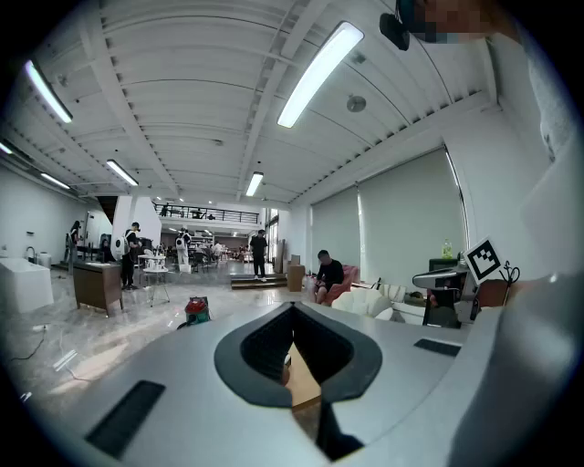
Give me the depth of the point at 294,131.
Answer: ~1.80m
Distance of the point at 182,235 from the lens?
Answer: ~4.28m
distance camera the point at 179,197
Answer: ~3.49m
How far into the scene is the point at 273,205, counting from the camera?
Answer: ~4.69m
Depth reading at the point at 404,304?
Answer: ~1.48m
